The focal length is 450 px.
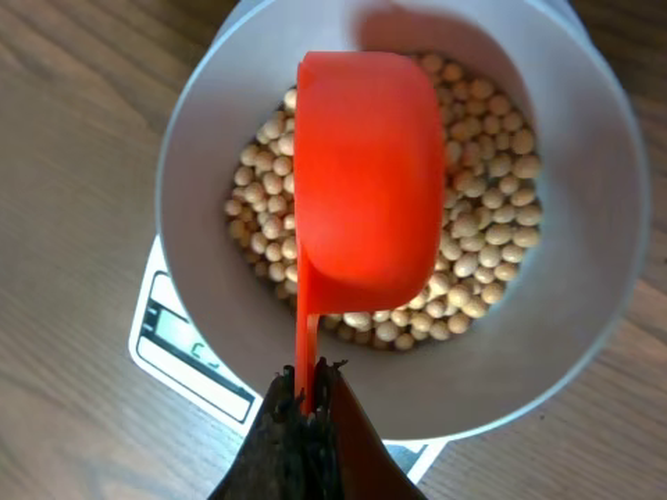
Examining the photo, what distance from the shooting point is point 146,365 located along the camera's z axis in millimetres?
224

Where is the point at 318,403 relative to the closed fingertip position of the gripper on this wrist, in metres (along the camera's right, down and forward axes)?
(0.006, -0.007, -0.014)

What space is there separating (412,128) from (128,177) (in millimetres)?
182

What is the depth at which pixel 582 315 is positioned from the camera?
110mm

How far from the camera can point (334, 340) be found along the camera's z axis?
159 millimetres

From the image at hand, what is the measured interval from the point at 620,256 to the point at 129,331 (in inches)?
8.97

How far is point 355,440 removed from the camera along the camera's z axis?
0.209ft

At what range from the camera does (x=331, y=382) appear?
0.269 ft

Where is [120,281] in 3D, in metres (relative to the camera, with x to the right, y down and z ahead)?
(-0.117, 0.017, 0.237)

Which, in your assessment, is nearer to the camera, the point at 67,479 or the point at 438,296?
the point at 438,296

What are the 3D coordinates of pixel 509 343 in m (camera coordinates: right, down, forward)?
(0.048, 0.026, 0.129)

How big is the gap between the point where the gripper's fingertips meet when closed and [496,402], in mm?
54

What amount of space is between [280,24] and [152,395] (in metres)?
0.211

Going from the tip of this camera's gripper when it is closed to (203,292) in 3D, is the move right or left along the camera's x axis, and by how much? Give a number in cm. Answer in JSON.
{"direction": "left", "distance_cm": 3.2}

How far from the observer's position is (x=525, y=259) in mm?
142

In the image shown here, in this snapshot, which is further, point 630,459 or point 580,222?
point 630,459

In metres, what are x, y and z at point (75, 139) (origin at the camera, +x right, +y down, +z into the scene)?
(-0.137, -0.059, 0.227)

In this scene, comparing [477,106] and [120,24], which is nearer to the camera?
[477,106]

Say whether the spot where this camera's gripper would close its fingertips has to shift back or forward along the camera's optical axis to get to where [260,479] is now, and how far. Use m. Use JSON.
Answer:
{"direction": "back", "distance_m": 0.033}

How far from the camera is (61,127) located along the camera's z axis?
228 millimetres

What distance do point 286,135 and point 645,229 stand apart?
0.098 metres

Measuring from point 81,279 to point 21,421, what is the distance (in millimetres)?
119

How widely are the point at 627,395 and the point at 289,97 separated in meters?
0.173

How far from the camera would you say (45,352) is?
0.261 m

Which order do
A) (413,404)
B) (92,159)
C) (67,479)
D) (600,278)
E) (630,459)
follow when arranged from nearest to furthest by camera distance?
(600,278) < (413,404) < (630,459) < (92,159) < (67,479)

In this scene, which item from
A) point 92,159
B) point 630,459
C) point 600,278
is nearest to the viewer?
point 600,278

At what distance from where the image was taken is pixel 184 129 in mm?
124
